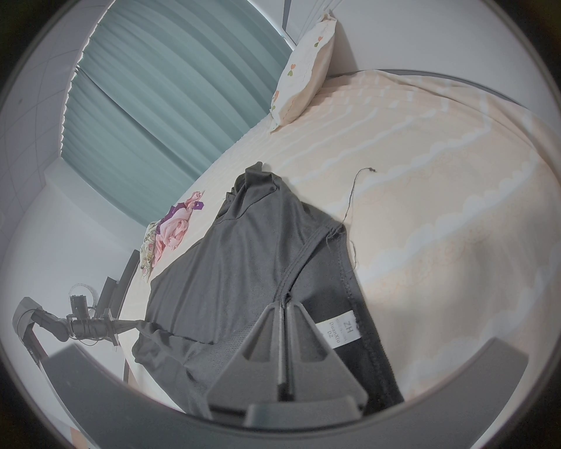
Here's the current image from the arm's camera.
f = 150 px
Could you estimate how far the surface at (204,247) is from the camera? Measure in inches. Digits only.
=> 10.5
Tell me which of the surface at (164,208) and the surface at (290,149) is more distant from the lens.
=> surface at (164,208)
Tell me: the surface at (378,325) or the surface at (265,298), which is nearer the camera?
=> surface at (378,325)
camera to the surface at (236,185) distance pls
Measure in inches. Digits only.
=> 12.0
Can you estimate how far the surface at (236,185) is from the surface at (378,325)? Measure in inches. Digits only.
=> 12.3
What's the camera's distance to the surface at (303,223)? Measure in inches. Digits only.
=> 5.7
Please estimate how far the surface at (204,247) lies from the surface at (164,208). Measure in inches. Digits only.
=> 89.0
